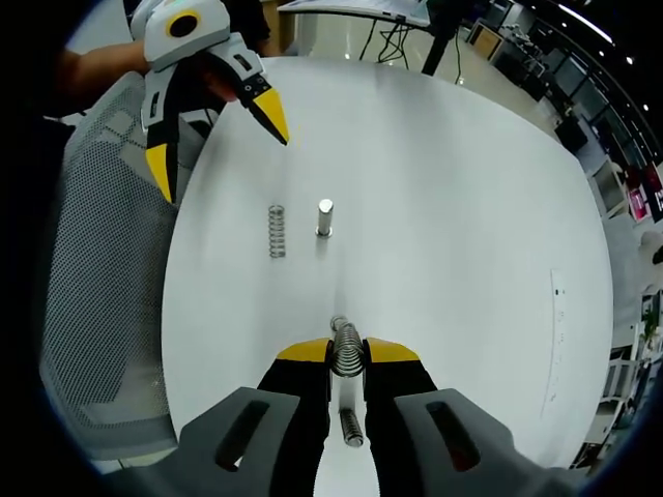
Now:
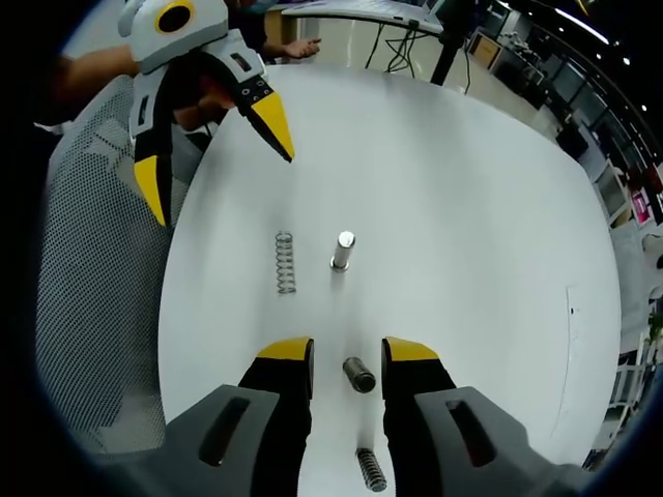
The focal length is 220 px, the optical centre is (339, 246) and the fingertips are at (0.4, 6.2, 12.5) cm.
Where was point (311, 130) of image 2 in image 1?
[305, 118]
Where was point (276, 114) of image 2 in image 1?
[274, 106]
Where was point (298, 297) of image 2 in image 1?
[287, 261]
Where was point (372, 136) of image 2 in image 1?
[360, 123]
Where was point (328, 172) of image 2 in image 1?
[319, 154]
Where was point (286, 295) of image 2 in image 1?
[277, 259]
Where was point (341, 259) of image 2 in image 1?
[324, 227]
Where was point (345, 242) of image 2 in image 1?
[325, 208]
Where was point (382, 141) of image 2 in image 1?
[370, 128]
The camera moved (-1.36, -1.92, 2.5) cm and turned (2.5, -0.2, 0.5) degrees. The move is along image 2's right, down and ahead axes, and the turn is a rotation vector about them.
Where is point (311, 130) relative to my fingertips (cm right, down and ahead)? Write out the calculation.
In image 1: (305, 118)
Lens distortion: too large to triangulate
Estimated depth: about 25.6 cm
Right of the camera: about -3.7 cm
Down from the camera: about -14.9 cm
From the fingertips = (right, down, depth) - fingertips = (-3.7, -14.9, 25.6) - (0.4, 6.2, 12.5) = (-4.1, -21.1, 13.1) cm
Is that point where the fingertips would close? no
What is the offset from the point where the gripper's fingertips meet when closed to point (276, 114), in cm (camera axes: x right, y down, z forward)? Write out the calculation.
In image 1: (274, 106)
Lens distortion: too large to triangulate
Estimated depth: about 13.4 cm
Right of the camera: about -4.6 cm
Down from the camera: about -9.6 cm
From the fingertips = (right, down, depth) - fingertips = (-4.6, -9.6, 13.4) - (0.4, 6.2, 12.5) = (-5.0, -15.8, 0.9) cm
Is that point where the fingertips would close? no
